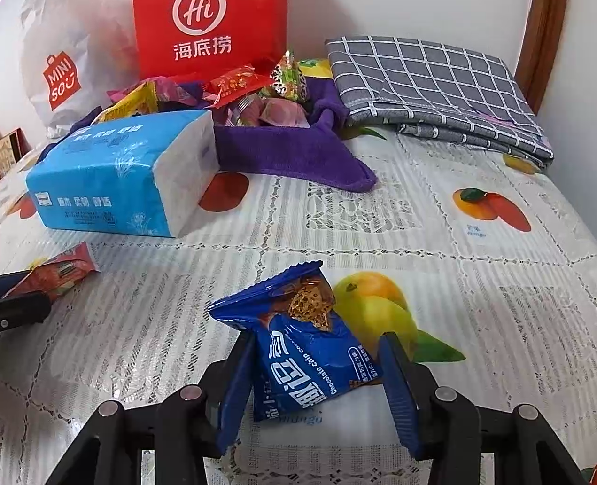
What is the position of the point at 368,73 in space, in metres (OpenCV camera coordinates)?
(0.089, -0.233, 0.338)

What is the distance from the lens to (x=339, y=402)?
0.104 m

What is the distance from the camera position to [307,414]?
101 millimetres

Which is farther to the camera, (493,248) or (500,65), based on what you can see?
(500,65)

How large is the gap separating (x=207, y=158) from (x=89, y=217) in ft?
0.339

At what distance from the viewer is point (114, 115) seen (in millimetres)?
241

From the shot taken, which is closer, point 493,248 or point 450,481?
point 450,481

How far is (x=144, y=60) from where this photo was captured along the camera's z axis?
350mm

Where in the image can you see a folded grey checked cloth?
(435, 84)

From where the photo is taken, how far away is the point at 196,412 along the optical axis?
0.215 ft

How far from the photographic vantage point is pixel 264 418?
96 millimetres

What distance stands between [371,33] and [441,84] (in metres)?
0.163

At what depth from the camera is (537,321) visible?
0.127m

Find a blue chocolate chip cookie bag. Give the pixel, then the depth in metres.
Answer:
[308,354], 0.099 metres

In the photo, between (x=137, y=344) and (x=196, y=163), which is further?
(x=196, y=163)

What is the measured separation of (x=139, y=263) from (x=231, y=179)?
0.101 metres

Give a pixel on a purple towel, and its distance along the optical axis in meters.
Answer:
(295, 157), 0.217 meters

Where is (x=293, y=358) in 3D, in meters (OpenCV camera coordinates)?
(-0.002, 0.042, 0.098)

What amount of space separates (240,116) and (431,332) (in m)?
0.232

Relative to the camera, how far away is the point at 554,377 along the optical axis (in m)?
0.099
